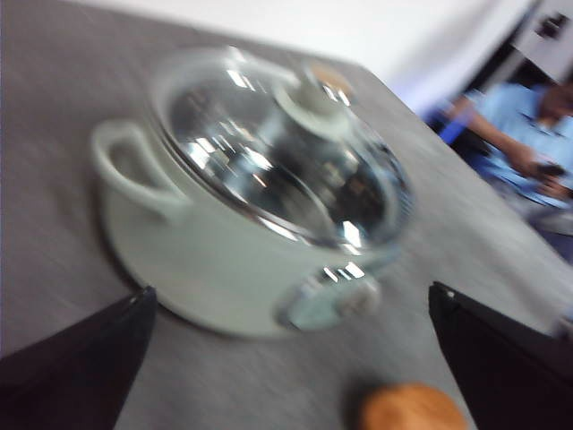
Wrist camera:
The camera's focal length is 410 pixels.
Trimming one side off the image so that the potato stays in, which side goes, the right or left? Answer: left
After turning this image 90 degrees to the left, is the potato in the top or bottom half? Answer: top
